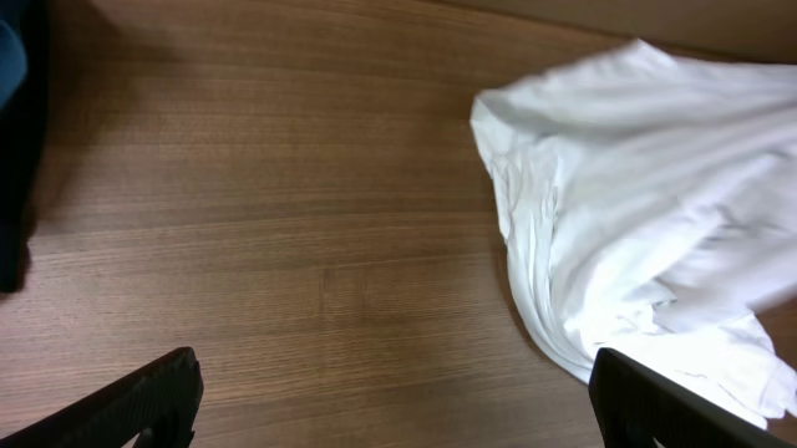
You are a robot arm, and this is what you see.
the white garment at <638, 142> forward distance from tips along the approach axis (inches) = 14
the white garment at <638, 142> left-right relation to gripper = right
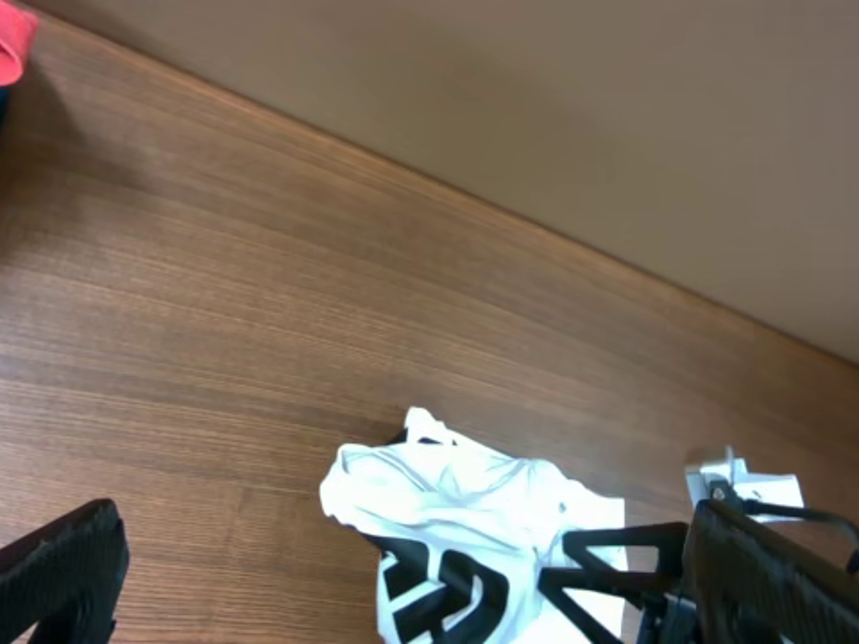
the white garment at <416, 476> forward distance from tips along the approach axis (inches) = 9
